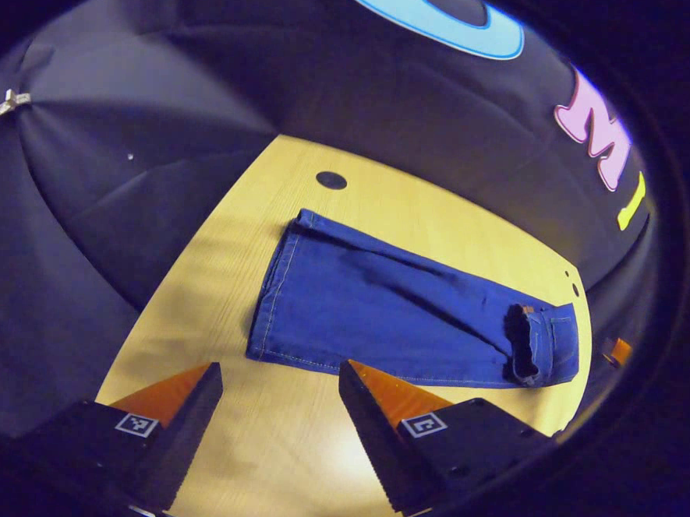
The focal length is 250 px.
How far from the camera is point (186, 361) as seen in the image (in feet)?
0.545

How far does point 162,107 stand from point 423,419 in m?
0.548

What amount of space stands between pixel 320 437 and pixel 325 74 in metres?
0.532

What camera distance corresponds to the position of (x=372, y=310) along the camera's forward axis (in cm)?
26.5

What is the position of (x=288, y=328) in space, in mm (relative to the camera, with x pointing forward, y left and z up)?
(219, 50, -74)

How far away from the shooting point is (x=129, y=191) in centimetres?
33.3

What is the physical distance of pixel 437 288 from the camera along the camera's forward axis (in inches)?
12.34

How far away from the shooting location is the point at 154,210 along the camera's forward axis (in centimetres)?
37.0

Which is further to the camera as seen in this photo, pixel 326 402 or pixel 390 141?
pixel 390 141

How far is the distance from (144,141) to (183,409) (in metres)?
0.495

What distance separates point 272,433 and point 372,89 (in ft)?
1.693

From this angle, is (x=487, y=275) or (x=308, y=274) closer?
(x=308, y=274)

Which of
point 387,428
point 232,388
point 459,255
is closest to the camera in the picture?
point 387,428

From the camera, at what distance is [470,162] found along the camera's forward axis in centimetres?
41.7

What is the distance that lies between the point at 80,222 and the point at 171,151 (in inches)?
9.96

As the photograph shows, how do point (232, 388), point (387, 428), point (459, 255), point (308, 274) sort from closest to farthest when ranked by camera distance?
point (387, 428) < point (232, 388) < point (308, 274) < point (459, 255)

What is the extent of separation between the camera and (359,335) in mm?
241

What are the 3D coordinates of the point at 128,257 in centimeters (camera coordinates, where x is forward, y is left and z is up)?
(34.7, 41.1, 0.1)

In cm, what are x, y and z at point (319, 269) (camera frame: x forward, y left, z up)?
(27.1, 2.8, -1.4)

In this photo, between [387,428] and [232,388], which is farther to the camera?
[232,388]

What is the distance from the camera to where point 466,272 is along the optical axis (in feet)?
1.174

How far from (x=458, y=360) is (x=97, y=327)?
59.4 centimetres

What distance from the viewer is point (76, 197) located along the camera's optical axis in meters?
0.237
